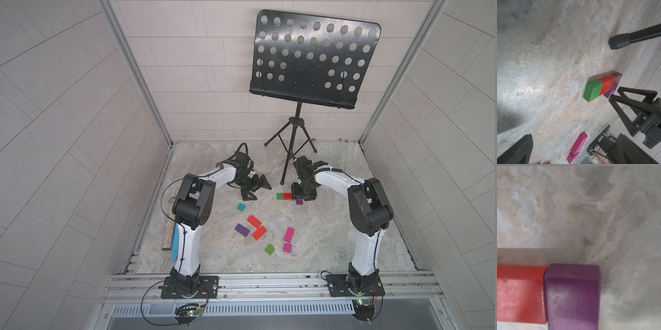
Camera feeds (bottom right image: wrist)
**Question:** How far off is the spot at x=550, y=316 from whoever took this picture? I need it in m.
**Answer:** 0.094

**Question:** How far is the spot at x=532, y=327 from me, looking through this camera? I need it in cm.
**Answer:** 11.8

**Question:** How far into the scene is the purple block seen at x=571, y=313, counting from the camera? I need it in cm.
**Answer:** 9.3

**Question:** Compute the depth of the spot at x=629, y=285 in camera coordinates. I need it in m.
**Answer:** 0.104

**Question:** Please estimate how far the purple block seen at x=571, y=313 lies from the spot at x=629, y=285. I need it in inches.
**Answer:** 1.5

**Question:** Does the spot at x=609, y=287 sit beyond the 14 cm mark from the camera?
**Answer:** No.

